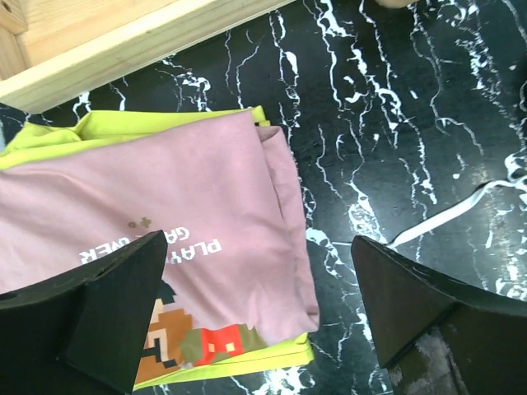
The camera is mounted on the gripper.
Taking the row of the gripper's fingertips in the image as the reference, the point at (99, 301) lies below it.
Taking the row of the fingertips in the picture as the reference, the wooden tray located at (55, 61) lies above it.
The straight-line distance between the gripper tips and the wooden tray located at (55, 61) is 30.4 centimeters.
